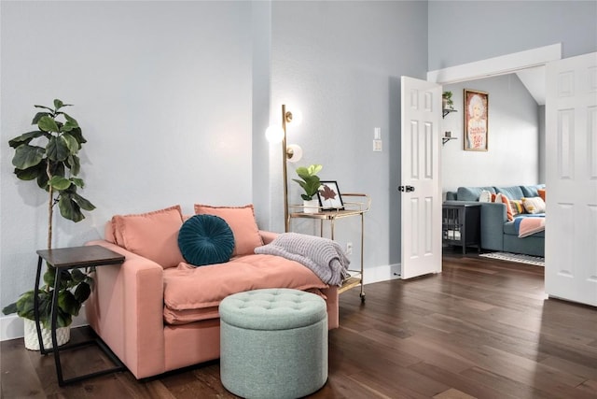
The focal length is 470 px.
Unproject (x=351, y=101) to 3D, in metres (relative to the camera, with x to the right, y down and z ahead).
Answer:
(0.49, -0.90, 4.34)

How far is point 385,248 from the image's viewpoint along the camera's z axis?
466 cm

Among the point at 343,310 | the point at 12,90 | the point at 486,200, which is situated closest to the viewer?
the point at 12,90

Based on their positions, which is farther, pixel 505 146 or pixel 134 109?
pixel 505 146

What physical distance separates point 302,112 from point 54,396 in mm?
2710

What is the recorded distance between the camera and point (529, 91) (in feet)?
28.3

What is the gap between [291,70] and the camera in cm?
390

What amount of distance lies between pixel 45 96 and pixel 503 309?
3556 mm

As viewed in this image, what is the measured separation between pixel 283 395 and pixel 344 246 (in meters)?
2.27

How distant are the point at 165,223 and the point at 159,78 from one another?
111cm

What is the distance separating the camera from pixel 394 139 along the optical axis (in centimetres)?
473

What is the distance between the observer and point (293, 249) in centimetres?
310

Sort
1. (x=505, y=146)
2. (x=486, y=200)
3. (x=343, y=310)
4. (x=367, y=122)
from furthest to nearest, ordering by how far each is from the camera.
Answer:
(x=505, y=146)
(x=486, y=200)
(x=367, y=122)
(x=343, y=310)

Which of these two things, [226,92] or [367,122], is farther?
[367,122]

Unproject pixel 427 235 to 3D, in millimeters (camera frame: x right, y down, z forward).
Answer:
(1330, 365, 4844)

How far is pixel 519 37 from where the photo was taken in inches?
164

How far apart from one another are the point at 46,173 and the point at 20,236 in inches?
17.9

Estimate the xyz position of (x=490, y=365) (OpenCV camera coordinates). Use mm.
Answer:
(1019, 883, 2502)

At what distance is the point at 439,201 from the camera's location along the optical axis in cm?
498

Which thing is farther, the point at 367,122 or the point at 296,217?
the point at 367,122

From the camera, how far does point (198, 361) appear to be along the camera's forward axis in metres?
2.47

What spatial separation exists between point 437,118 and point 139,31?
3026 mm

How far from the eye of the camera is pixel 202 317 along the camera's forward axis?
2.45m
